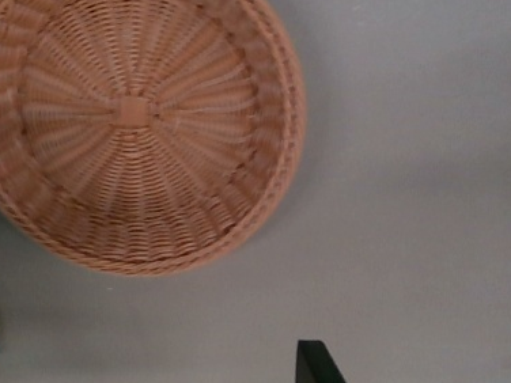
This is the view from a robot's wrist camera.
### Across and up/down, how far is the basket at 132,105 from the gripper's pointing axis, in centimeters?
Move 3.3 cm left and 6.6 cm up.

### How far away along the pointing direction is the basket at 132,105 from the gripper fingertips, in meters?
The basket at 132,105: 0.334 m.

